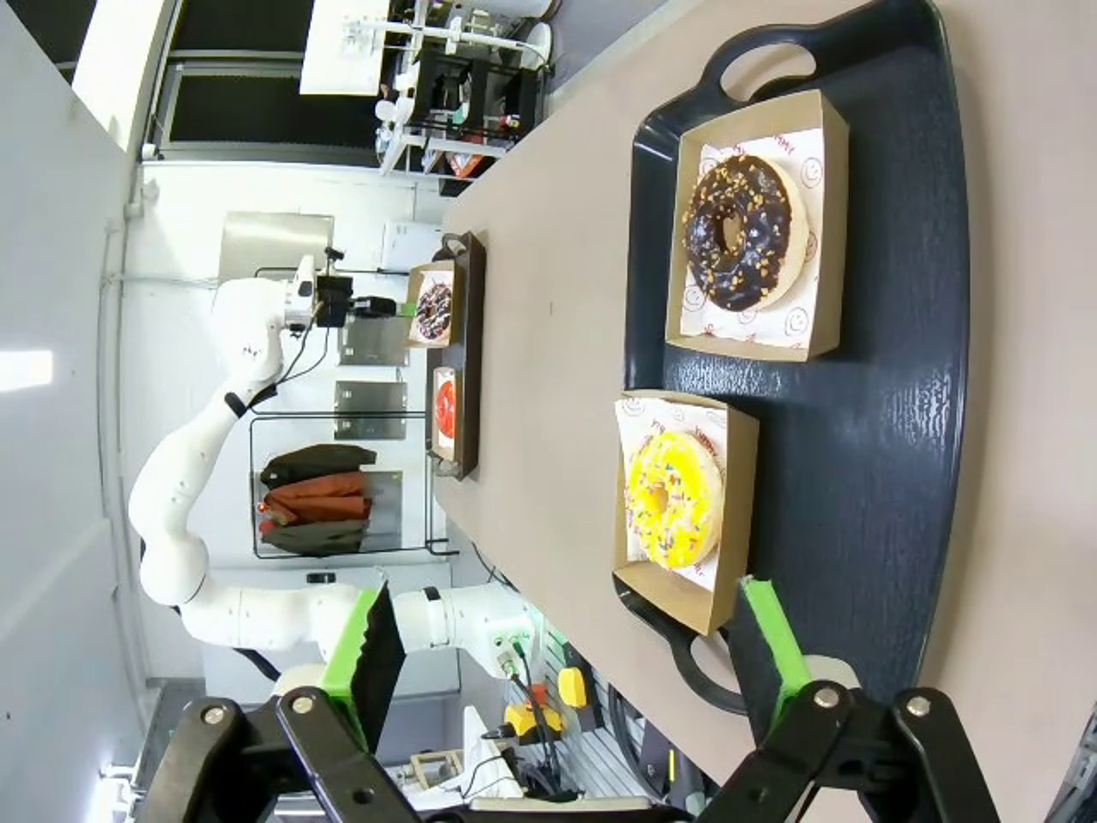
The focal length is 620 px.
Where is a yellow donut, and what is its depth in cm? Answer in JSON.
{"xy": [676, 487], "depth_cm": 39.8}
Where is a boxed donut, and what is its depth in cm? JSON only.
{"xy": [763, 172], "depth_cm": 31.4}
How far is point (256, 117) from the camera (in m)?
3.979
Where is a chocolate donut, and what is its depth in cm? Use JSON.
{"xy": [744, 270], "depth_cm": 33.5}
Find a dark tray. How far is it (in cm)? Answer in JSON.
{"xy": [863, 424], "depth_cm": 29.6}
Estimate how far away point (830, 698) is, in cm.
8.7
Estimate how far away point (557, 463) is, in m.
0.669
